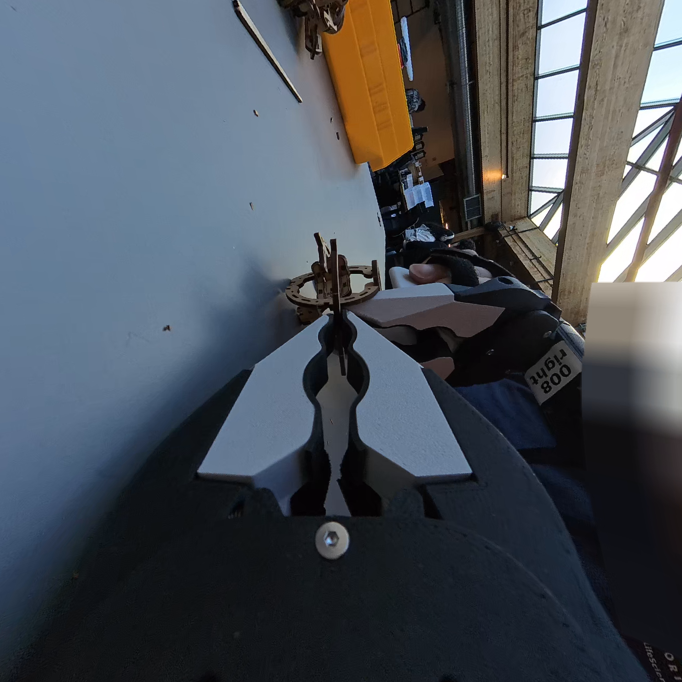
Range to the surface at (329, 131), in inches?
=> 14.4 in.
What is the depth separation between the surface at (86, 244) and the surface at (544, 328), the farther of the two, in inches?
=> 4.7 in.
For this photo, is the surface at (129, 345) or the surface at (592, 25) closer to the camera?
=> The surface at (129, 345).
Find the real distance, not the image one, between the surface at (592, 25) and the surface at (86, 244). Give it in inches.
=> 196.2 in.
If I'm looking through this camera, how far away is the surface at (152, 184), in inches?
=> 3.8 in.
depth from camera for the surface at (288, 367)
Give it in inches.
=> 3.8 in.
